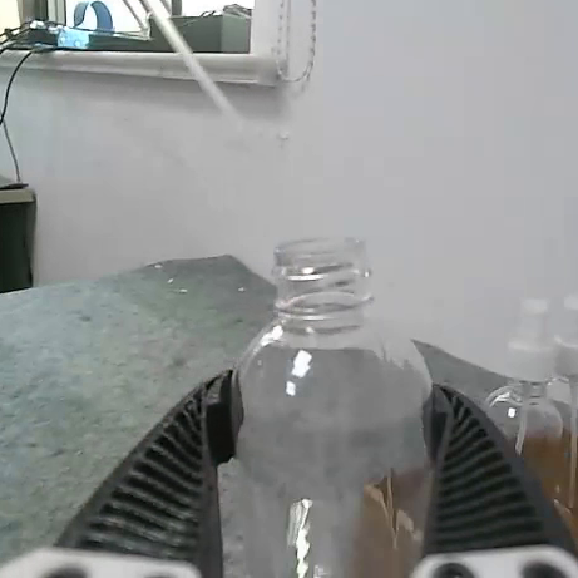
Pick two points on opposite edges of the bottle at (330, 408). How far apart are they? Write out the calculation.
Physical size ≈ 4.0 cm
Opposite edges: (240, 410), (429, 407)
Apparent size = √((429 − 240)² + (410 − 407)²) = 189 px
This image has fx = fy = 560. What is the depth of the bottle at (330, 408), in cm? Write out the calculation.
Distance = focal length × physical size ÷ apparent size = 560 × 4.0 ÷ 189 = 11.9 cm
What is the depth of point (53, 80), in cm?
109.2
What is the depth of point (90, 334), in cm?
61.0
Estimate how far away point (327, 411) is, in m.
0.112
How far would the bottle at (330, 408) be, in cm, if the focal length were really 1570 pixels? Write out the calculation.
Distance = focal length × physical size ÷ apparent size = 1570 × 4.0 ÷ 189 = 33.2 cm
